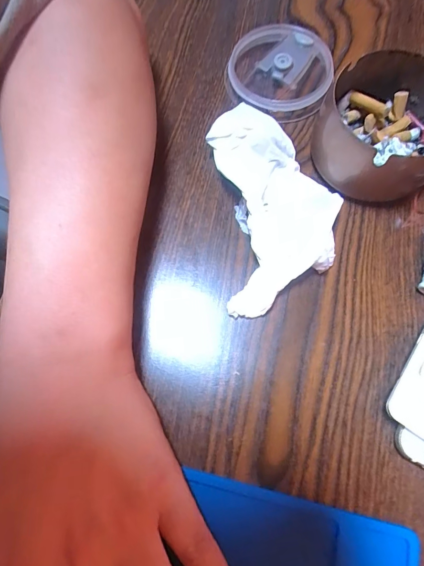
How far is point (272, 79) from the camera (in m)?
0.262
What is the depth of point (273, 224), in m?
0.220
